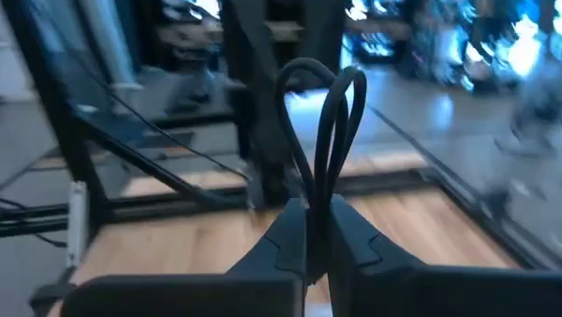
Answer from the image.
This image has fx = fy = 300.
So which is further, point (527, 211) or point (553, 92)?
Point (553, 92).
Point (299, 186) is how far from the camera, in centimeters? Round it. Spell it out.
Sixty-six centimetres.
How far away from the viewer does point (228, 250) sit, in centimeters? Round it. Spell it out.
Fifty-four centimetres.
the depth at point (540, 91), in centimeters? Round it. Spell it out.
Two hundred thirty-nine centimetres.
farther from camera: point (349, 246) than point (102, 237)?
No.
Based on this photo, what's the distance between point (527, 211) and point (102, 237), in centimeters? Round it. Spell it out.
Two hundred twenty-seven centimetres.
